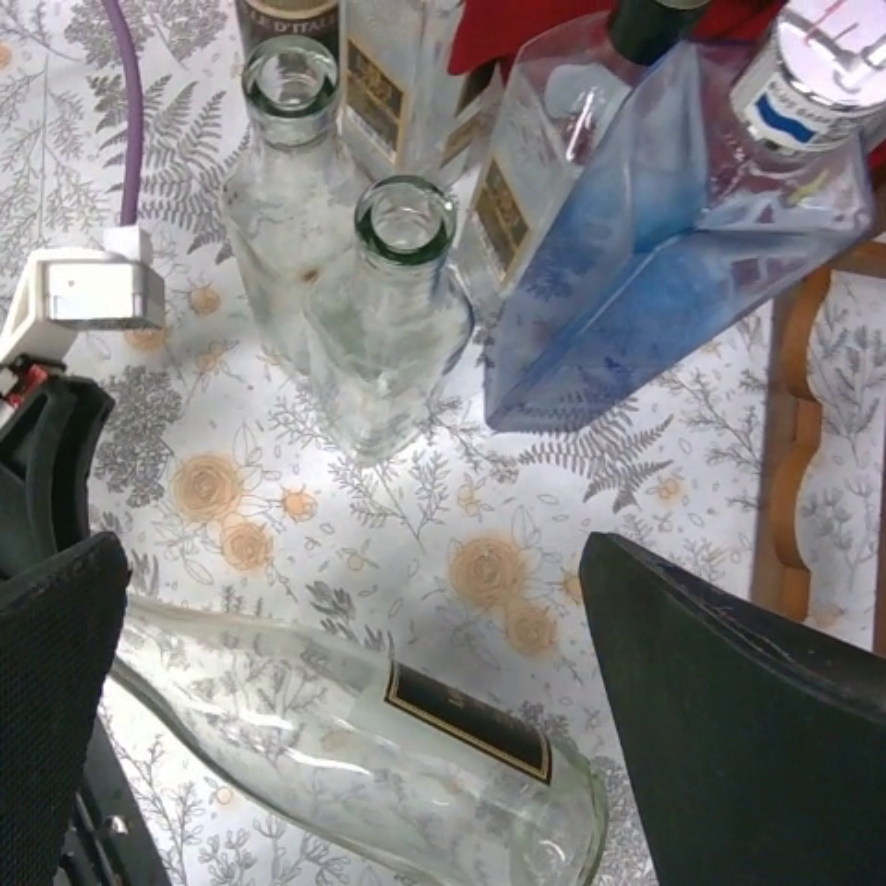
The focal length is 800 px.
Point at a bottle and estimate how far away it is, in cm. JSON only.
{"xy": [720, 202], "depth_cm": 21.5}
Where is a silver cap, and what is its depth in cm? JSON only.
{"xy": [829, 69], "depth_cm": 18.5}
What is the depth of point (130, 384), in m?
0.484
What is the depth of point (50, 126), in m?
0.512
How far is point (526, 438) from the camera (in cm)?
48.5
